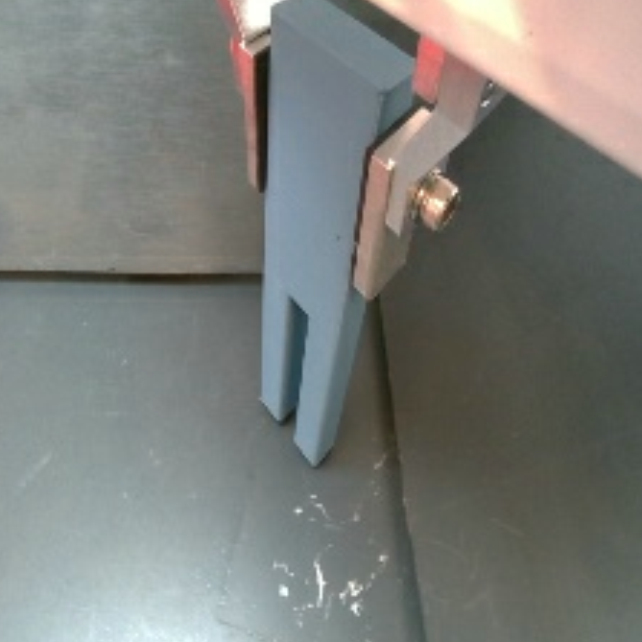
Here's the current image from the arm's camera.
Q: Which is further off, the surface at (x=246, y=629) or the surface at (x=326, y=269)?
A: The surface at (x=246, y=629).
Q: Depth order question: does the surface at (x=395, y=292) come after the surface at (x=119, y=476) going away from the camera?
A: Yes.
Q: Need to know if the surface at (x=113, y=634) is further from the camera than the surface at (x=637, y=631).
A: Yes.
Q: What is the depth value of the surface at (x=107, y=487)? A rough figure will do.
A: Approximately 21 centimetres.
